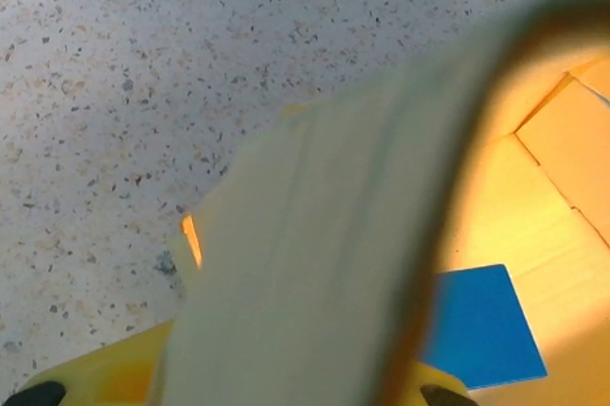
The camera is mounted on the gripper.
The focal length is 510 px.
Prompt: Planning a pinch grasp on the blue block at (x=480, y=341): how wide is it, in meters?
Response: About 0.029m, judging by the image.

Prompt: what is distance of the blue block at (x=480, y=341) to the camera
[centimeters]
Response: Roughly 14.3cm.

